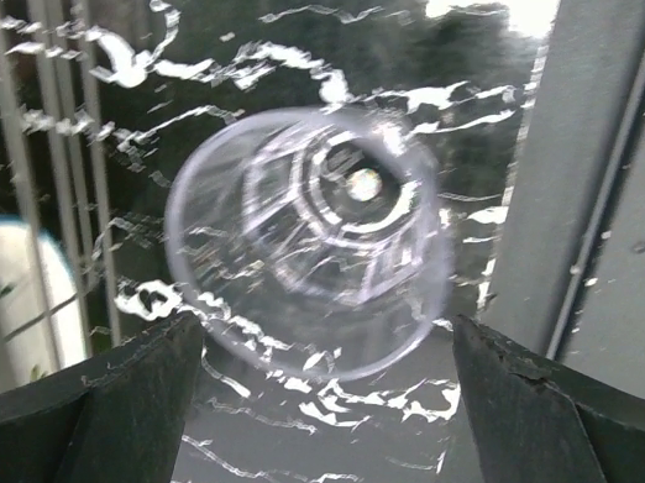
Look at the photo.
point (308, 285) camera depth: 0.247 m.
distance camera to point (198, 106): 0.226 m.
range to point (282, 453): 0.298 m.
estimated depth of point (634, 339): 0.209 m.
